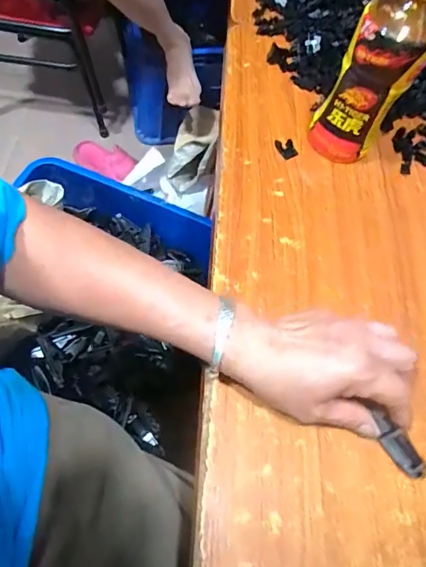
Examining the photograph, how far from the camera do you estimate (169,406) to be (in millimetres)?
716

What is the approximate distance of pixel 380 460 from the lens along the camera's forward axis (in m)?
0.361

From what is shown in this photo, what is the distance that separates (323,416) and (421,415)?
9.8 centimetres

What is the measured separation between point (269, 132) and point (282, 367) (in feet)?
0.927

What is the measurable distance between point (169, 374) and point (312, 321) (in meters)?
0.421

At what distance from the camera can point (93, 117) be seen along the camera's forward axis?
1278 mm

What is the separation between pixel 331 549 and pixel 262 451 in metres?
0.074

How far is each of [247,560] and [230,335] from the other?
0.146 metres

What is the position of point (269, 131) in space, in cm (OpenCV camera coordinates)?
(6.3, -17.3, 48.8)

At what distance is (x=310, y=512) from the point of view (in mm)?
337

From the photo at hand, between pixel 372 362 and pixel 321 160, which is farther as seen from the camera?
pixel 321 160

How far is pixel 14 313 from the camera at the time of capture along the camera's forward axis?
2.120 feet

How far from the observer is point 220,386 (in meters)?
0.363

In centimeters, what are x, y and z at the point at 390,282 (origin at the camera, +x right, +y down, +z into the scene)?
(16.5, -0.3, 42.9)

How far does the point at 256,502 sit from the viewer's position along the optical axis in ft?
1.095

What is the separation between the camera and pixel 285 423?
359mm

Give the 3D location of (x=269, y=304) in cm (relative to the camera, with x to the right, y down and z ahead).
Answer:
(5.0, 1.7, 40.7)

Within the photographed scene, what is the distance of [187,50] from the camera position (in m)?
0.924

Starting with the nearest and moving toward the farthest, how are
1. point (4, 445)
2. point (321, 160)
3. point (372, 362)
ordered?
point (372, 362)
point (4, 445)
point (321, 160)

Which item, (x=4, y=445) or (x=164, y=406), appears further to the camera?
(x=164, y=406)

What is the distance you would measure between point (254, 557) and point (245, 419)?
0.283 ft

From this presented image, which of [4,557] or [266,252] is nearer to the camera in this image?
[4,557]

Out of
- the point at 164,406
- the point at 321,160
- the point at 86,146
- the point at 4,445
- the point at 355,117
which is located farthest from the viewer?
the point at 86,146
